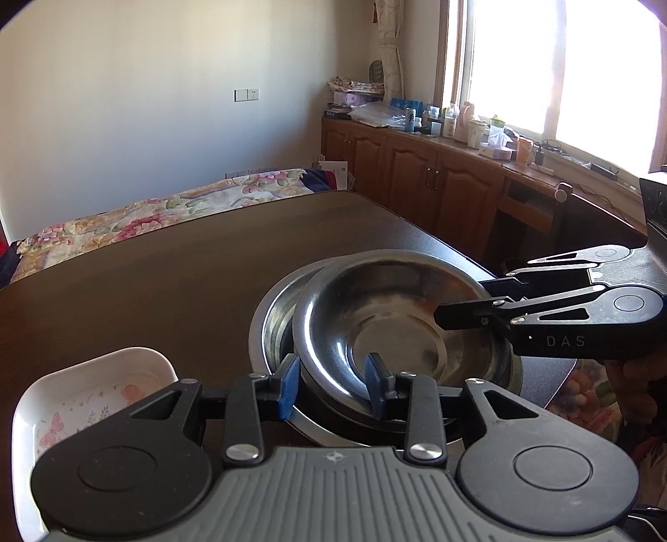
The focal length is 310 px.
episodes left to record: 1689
Measure the straight-line distance from the table near [167, 271] to the spot at pixel [186, 169]. [millimetres]

Somewhere around 1821 mm.

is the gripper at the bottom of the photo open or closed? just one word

open

Range to the spot at pixel [591, 294] in millimetres?

The camera is 127 mm from the spot at pixel [591, 294].

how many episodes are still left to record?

there are 1689 episodes left to record.

Is it the case that the larger steel dish near [269, 321] lies farther from the camera than the table near [167, 271]? (Y/N)

N

depth of the spot at pixel [490, 229]
[millimetres]

About 1214 mm from the camera.

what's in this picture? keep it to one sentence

a black gripper is reaching toward shiny metal bowls on a dark table, with a white tray to the left, a second gripper at the right, and wooden cabinets under a bright window behind.

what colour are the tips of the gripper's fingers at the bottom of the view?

the tips are blue.

